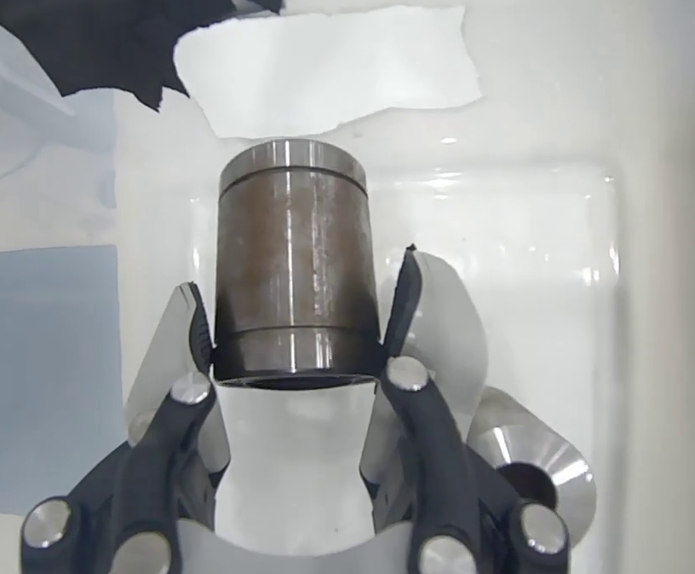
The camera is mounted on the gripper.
Distance between the dark steel sleeve at (290, 241) and the silver cone at (536, 459) please
Measure in cm. Digits only.
8.3
Is the separation between pixel (257, 39) and the camera under 20 cm? Answer yes or no.
yes
In this picture, how far from the camera is pixel (110, 343)? Measure in cm. Digits only.
16.5
Is pixel (672, 82) out past 4.5 cm from the camera? Answer yes or no.
yes
